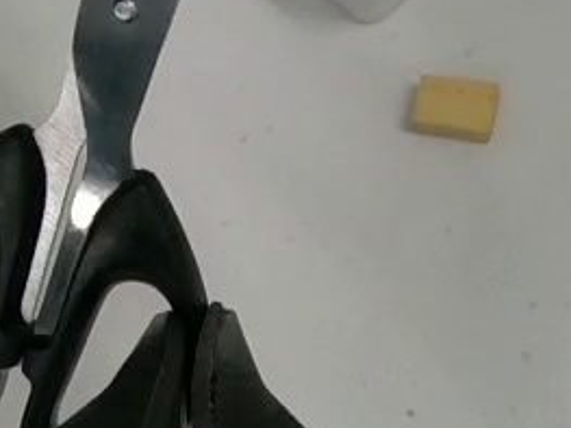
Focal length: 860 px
Tell me how far into the scene the scissors located at (85, 185) sits, measured from the camera. Tell me briefly. Answer: Around 14.2 cm.
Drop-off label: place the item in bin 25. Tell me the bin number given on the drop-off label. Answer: The item should go in bin 25.
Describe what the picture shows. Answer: A dark gripper holds a pair of scissors by the handle above a whitish surface with a small yellow block on it.
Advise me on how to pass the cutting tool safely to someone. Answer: Keep blades closed, offer handle first
Estimate the real-world distance between the scissors located at (85, 185) and the tan eraser block located at (454, 105). Tell me briefly. Answer: About 24.0 cm, straight-line.
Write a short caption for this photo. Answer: Gripper holding black-handled scissors
